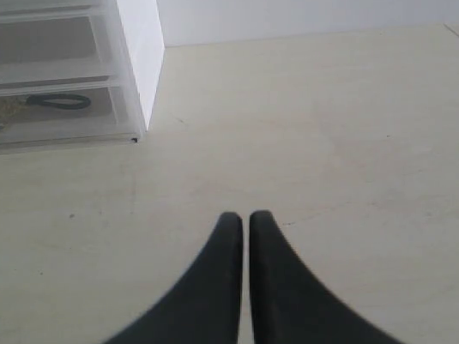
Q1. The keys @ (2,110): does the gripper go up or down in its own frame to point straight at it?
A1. Down.

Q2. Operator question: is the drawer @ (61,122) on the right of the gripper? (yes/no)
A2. No.

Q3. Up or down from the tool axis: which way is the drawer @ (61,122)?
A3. Down.

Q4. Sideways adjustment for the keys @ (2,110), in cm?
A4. Left: 25.3 centimetres.

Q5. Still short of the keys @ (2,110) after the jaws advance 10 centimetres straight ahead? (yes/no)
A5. Yes.

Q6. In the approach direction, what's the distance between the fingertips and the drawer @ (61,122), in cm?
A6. About 34.1 centimetres.

